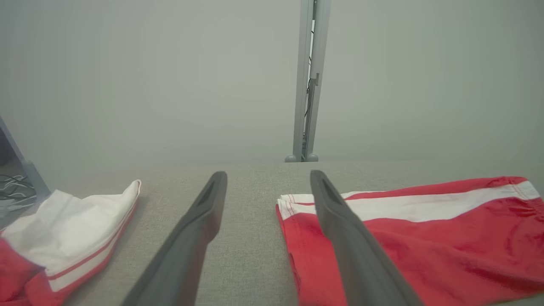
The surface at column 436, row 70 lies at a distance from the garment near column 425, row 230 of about 58.6 centimetres.
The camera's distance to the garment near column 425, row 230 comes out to 23.1 centimetres.
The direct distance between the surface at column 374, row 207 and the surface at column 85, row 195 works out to 44.2 centimetres.
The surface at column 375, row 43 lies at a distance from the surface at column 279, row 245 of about 59.9 centimetres.
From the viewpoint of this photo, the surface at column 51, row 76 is 57.5 centimetres away.
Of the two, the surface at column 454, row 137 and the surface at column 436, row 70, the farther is the surface at column 454, row 137.
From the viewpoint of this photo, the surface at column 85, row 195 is 33.4 centimetres away.
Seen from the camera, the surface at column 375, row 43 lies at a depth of 56.2 centimetres.
